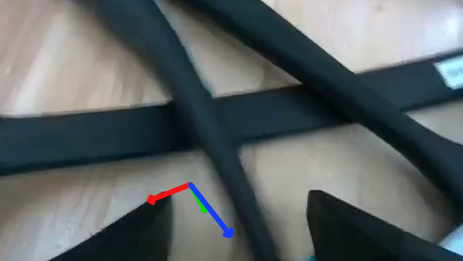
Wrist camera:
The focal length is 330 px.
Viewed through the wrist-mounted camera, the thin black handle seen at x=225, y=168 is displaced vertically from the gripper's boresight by 1.5cm up.
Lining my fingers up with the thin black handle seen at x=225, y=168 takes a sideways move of 0.6cm to the left.
